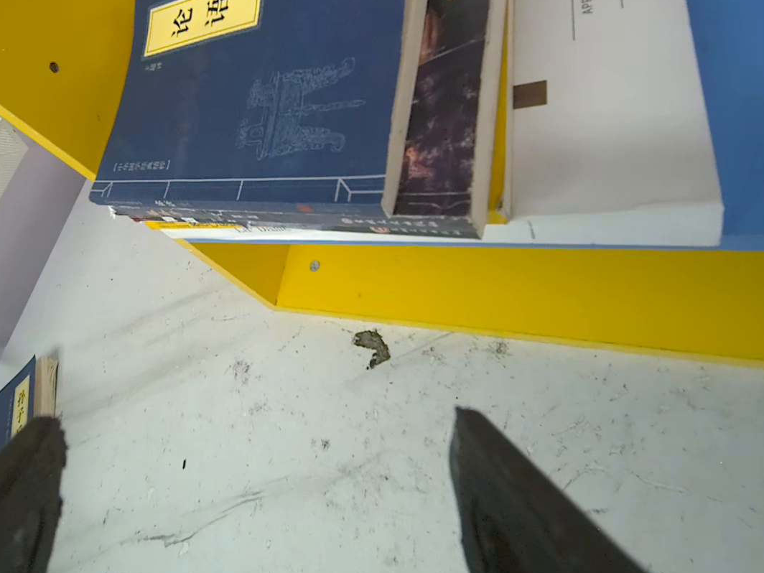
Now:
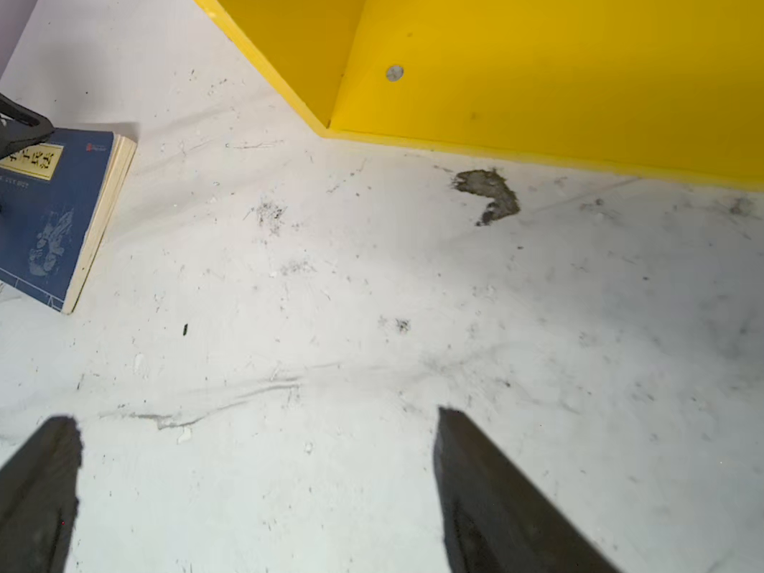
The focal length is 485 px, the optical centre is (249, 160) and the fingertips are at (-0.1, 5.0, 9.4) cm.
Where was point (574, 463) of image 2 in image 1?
[423, 527]
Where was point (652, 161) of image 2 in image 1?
[457, 322]
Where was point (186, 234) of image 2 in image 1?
[184, 388]
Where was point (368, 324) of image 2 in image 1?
[304, 446]
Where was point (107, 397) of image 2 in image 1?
[126, 526]
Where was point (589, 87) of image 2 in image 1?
[420, 276]
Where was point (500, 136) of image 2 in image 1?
[375, 307]
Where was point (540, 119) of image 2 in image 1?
[397, 296]
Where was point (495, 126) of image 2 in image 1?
[372, 301]
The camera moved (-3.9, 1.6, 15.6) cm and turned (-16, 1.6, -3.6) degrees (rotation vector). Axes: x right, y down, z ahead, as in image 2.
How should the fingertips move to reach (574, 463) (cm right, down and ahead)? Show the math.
Same point in image 1: (423, 527)
Lens distortion: small
Corrected for the turn = (423, 527) rotated by (16, -1.6, 3.6) degrees = (368, 353)
Disparity in x = 368 - 574 = -206 px
Pixels from centre = 368 - 249 = 119 px
Depth = (focal length * move right - pixels from centre * move ahead) / disparity = (485 * (-3.9) - 119 * 15.6) / (-206) = (-1891.5 - 1856.4) / (-206) = -3747.9 / (-206) = 18.2 cm
Right of the camera ≈ 12.2 cm
Down from the camera ≈ 10.7 cm
From the fingertips = (right, down, depth) - fingertips = (12.2, 10.7, 18.2) - (-0.1, 5.0, 9.4) = (12.3, 5.7, 8.8) cm
If I closed now, would that point be between the fingertips? no
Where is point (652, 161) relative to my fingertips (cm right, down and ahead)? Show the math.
Same point in image 1: (457, 322)
Lens distortion: small
Corrected for the turn = (457, 322) rotated by (16, -1.6, 3.6) degrees = (425, 191)
Disparity in x = 425 - 652 = -227 px
Pixels from centre = 425 - 249 = 176 px
Depth = (focal length * move right - pixels from centre * move ahead) / disparity = (485 * (-3.9) - 176 * 15.6) / (-227) = (-1891.5 - 2745.6) / (-227) = -4637.1 / (-227) = 20.4 cm
Right of the camera = (x - centre x) * depth / focal length = (652 - 249) * 20.4 / 485 = 17.0 cm
Down from the camera = (y - centre y) * depth / focal length = (161 - 160) * 20.4 / 485 = 0.0 cm
From the fingertips = (right, down, depth) - fingertips = (17.0, 0.0, 20.4) - (-0.1, 5.0, 9.4) = (17.1, -5.0, 11.0) cm
If I closed now, would that point be between the fingertips? no
